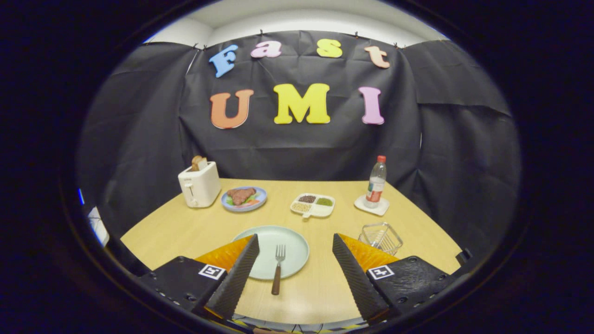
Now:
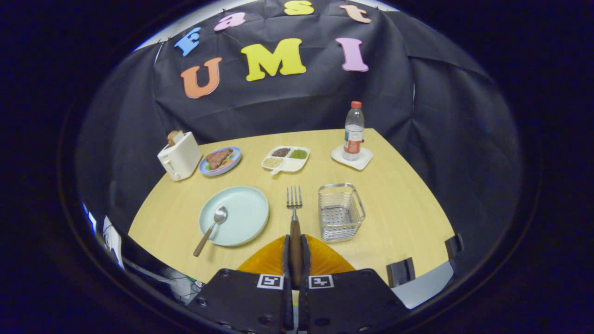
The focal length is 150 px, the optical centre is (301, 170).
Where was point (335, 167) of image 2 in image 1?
[358, 213]
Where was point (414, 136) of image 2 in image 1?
[419, 185]
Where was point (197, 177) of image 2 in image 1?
[217, 209]
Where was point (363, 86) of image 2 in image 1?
[377, 139]
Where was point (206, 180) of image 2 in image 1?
[228, 214]
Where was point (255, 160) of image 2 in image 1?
[282, 203]
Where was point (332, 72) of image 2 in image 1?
[352, 124]
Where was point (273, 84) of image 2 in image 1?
[298, 130]
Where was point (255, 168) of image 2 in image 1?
[282, 210]
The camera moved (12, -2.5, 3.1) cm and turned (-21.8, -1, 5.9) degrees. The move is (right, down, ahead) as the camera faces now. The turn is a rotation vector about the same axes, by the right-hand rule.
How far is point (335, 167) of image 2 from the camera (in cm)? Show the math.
Same point in image 1: (358, 213)
Lens distortion: too large to triangulate
Depth ≈ 50.8 cm
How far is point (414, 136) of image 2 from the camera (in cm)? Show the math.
Same point in image 1: (419, 185)
Lens distortion: too large to triangulate
Depth ≈ 80.4 cm
